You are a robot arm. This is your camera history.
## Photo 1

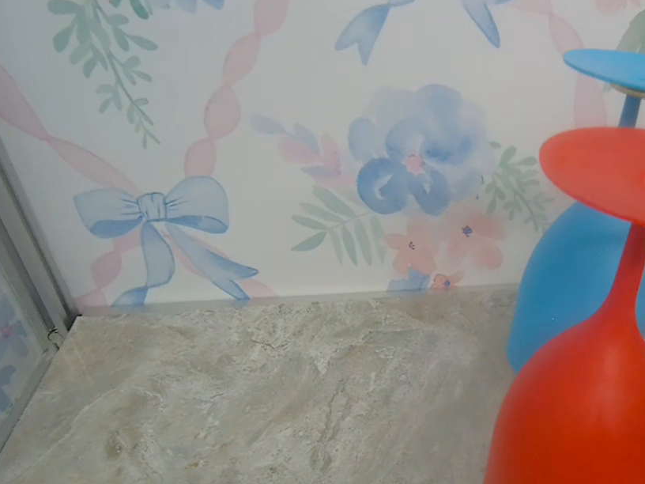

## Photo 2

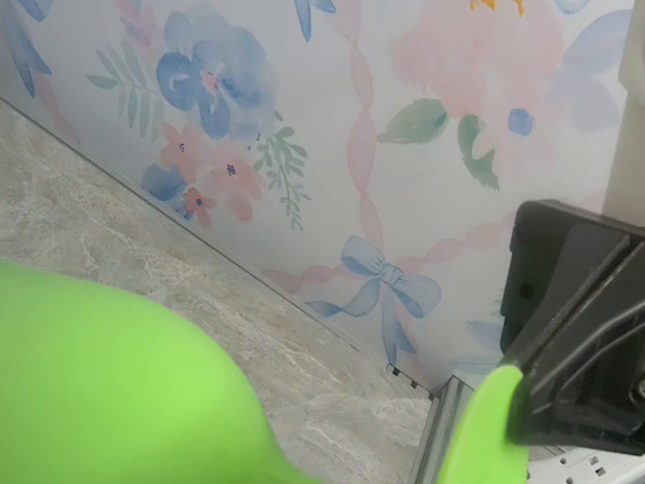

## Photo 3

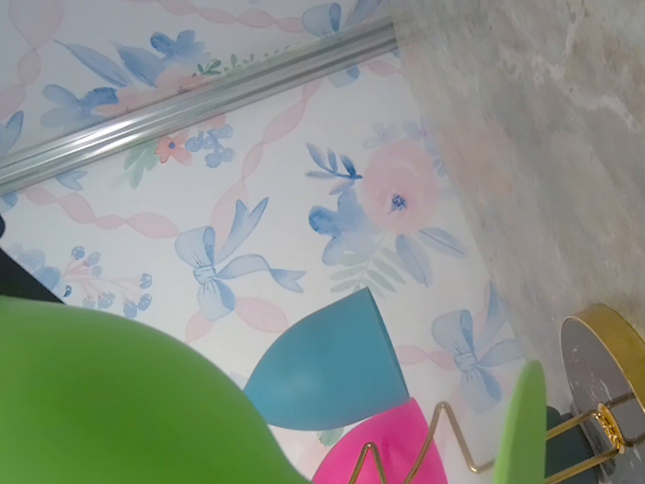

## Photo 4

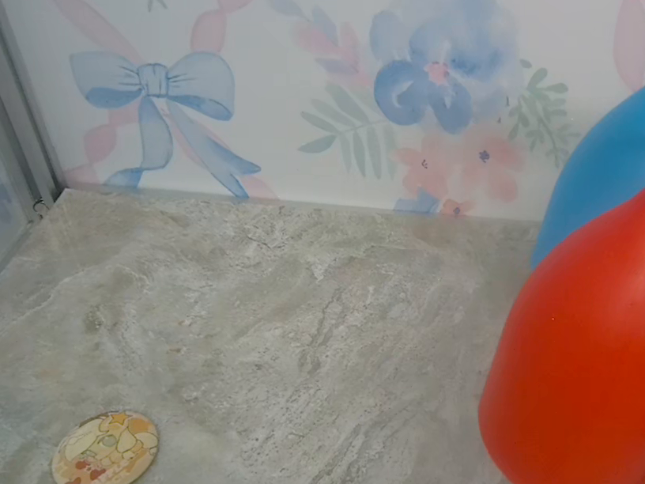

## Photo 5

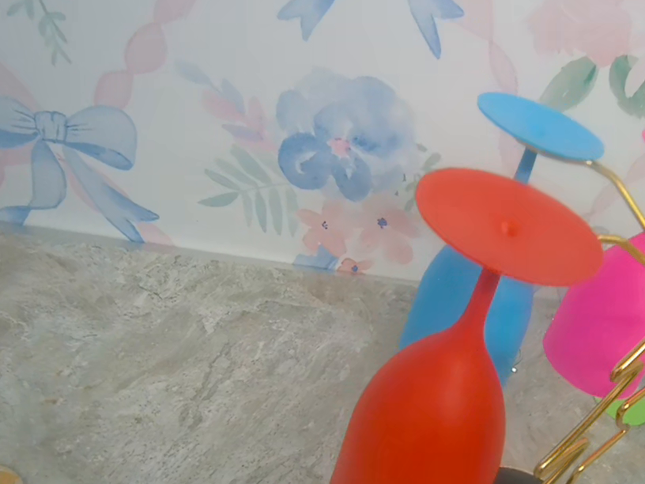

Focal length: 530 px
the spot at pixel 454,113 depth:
23.3 inches.
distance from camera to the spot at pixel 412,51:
22.2 inches.
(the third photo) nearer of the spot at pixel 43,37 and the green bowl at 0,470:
The green bowl at 0,470.
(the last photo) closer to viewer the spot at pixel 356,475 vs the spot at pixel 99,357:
The spot at pixel 356,475.
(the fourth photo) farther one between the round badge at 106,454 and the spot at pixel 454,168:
The spot at pixel 454,168.
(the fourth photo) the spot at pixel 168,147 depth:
24.9 inches.
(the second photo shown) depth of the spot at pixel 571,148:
22.4 inches.
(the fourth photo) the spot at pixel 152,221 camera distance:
23.1 inches.
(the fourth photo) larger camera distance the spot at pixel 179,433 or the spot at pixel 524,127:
The spot at pixel 524,127.
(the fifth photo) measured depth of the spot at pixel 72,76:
23.7 inches.
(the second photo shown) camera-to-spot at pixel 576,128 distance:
22.0 inches.
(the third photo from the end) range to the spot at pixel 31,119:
36.7 inches.
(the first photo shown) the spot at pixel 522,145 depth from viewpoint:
22.1 inches.
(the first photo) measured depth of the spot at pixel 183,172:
23.8 inches.
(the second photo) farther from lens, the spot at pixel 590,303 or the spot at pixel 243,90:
The spot at pixel 243,90.
